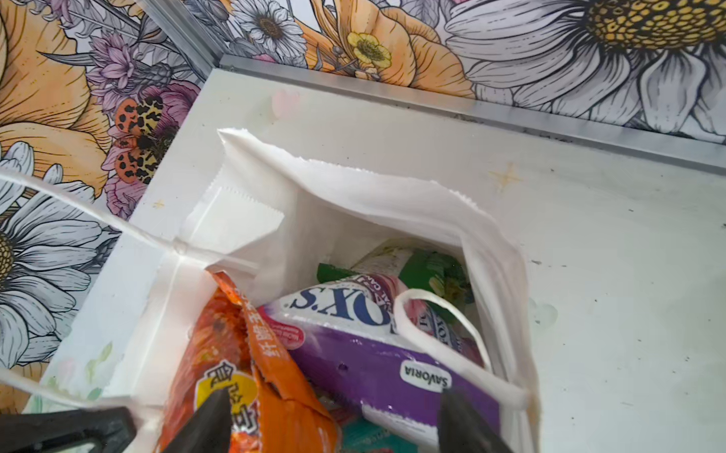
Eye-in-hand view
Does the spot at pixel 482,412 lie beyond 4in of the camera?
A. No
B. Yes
B

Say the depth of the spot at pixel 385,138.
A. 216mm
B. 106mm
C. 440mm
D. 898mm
C

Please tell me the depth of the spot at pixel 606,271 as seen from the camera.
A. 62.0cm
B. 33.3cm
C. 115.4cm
B

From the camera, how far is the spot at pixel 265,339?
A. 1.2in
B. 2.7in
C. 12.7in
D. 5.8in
D

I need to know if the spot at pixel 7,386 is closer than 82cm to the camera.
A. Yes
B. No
A

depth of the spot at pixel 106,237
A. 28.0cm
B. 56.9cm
B

